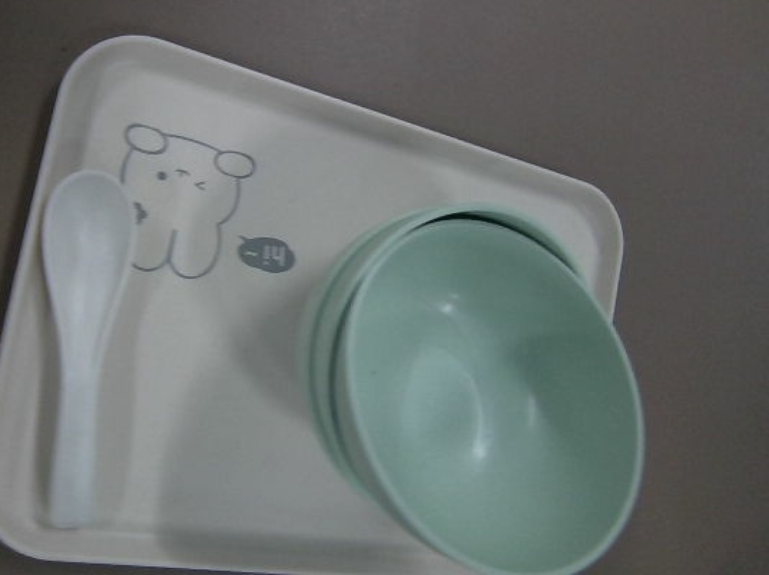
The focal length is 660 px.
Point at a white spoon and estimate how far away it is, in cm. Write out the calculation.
Location: (89, 223)
Edges: (88, 170), (88, 522)
Size in pixels = 522 − 170 = 352 px
Actual size ≈ 14.9 cm
Depth = focal length × actual size / size in pixels = 660 × 14.9 / 352 = 27.9 cm
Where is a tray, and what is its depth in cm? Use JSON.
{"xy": [255, 173], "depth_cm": 31.7}
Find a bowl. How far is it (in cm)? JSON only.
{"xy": [487, 409], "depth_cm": 32.4}
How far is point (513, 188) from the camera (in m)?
0.37
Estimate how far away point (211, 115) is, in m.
0.31
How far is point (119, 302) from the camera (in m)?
0.29
